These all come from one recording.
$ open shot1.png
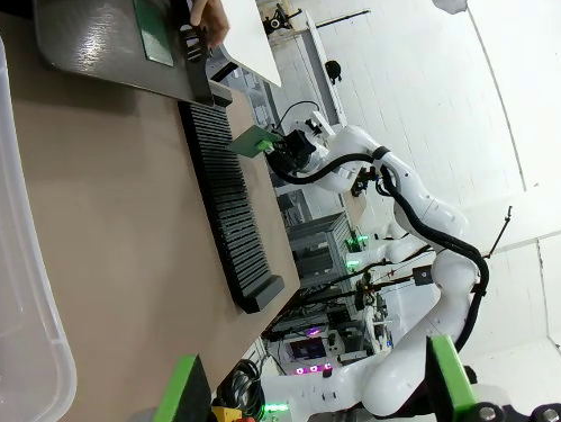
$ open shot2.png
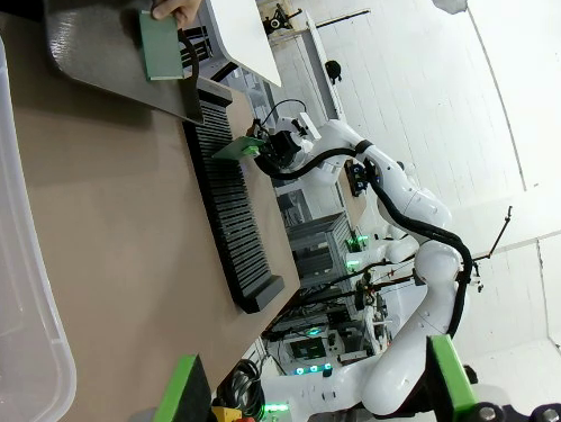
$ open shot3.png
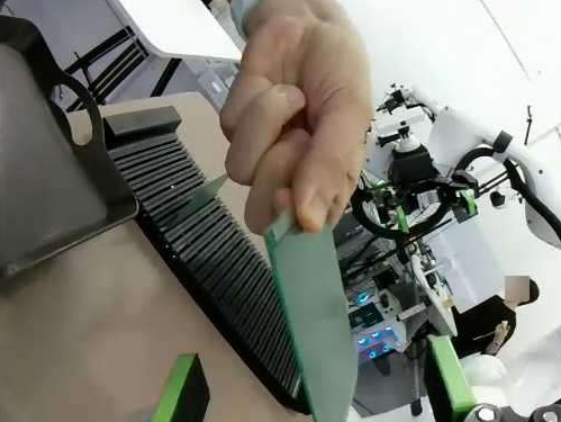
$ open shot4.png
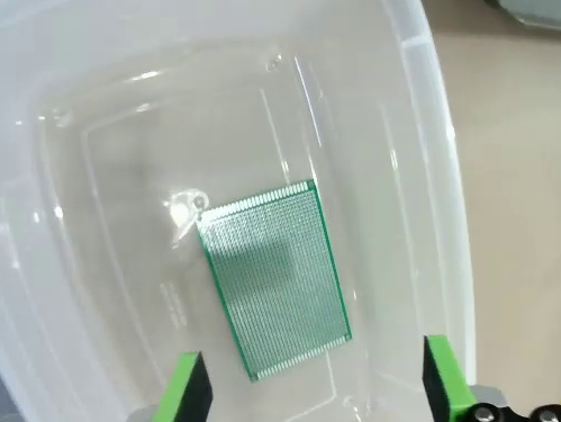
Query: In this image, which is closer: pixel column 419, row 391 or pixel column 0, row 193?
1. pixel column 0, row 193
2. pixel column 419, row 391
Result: 1
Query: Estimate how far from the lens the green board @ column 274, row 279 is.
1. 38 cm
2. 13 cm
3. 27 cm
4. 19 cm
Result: 3
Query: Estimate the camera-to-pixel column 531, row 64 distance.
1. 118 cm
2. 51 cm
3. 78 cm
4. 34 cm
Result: 4
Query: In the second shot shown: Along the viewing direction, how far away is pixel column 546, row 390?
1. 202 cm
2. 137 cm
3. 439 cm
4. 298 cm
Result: 4
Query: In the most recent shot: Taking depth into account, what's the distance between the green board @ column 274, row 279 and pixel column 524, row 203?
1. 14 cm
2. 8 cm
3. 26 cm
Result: 3
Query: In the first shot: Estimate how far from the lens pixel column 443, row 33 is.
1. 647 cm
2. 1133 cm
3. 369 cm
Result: 3
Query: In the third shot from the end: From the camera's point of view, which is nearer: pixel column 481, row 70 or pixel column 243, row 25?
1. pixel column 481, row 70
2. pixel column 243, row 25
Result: 2
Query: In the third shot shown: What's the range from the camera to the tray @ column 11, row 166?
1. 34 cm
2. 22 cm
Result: 1
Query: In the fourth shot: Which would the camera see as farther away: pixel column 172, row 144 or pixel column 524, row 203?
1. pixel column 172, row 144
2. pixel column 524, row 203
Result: 2
